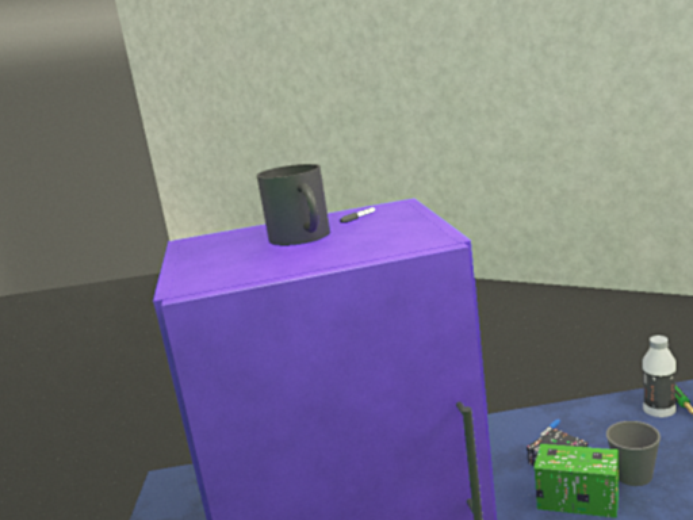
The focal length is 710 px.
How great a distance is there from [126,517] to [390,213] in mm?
2139

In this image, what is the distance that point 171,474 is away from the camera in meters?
1.347

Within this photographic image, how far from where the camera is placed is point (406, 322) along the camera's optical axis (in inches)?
30.12

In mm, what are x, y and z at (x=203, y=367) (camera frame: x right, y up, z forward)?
(-144, -109, 740)

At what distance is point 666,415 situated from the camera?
125.7 cm

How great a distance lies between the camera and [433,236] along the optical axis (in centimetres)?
80.5

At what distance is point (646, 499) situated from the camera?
1061 millimetres

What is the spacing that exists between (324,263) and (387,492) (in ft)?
0.912

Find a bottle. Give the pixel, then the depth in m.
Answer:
[659,379], 1.238 m

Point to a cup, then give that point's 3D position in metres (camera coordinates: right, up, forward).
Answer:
(634, 461), at (0.445, -0.312, 1.070)

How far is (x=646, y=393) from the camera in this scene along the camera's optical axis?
1.268 meters

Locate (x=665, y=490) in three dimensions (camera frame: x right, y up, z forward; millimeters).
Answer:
(495, -360, 1071)

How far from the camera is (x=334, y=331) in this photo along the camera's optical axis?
75.3 centimetres

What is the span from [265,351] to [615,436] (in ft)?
2.214

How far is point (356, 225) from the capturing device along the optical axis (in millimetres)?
898

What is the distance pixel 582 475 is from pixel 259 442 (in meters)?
0.527
